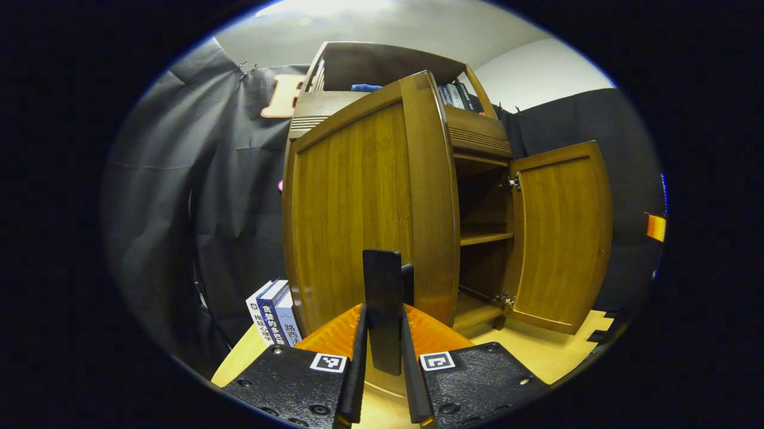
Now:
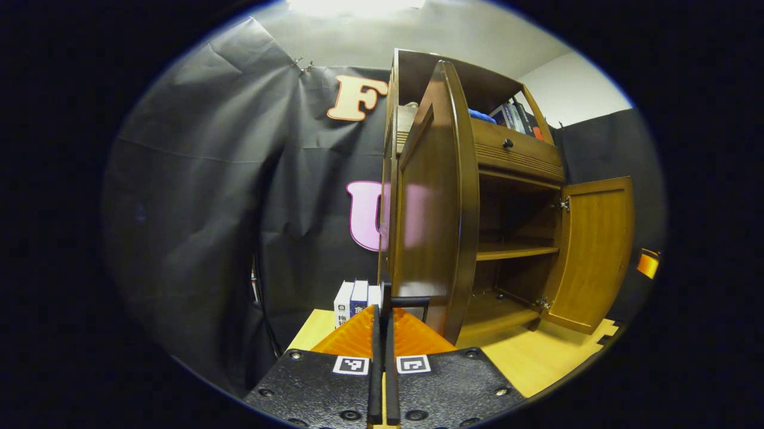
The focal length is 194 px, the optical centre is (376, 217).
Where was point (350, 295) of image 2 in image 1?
[261, 294]
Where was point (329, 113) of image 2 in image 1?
[263, 112]
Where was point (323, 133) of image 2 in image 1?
[256, 133]
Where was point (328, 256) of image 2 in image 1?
[266, 256]
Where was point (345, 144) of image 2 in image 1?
[276, 141]
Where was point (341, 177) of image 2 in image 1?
[273, 175]
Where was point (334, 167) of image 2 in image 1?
[266, 165]
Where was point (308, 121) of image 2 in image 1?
[243, 123]
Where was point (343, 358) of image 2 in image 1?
on the gripper
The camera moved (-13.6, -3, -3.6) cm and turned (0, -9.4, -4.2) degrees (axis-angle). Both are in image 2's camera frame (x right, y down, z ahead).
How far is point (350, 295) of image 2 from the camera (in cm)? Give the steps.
Match in image 1: (261, 294)
Lens distortion: too large to triangulate
Estimated depth ≈ 39.1 cm
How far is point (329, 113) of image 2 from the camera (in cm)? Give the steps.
Match in image 1: (263, 112)
Lens distortion: too large to triangulate
Estimated depth ≈ 70.4 cm
